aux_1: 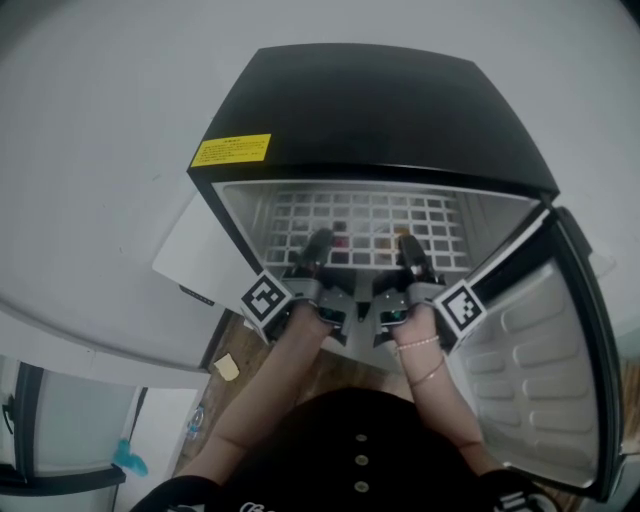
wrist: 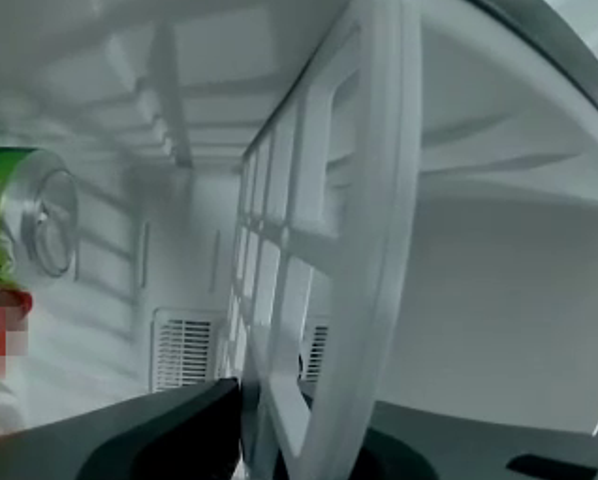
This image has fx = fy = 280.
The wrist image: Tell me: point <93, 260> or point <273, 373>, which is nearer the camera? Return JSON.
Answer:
{"value": "point <273, 373>"}
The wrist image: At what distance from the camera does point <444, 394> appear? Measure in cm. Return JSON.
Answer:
{"value_cm": 21.0}
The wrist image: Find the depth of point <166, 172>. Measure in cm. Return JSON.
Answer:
{"value_cm": 19.7}
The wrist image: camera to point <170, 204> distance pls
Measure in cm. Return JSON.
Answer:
{"value_cm": 20.7}
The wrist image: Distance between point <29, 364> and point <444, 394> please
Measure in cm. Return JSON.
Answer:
{"value_cm": 37.3}
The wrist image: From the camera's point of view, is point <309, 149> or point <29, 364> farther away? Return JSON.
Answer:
{"value": "point <29, 364>"}
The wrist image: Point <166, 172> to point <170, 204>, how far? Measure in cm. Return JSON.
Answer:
{"value_cm": 2.6}
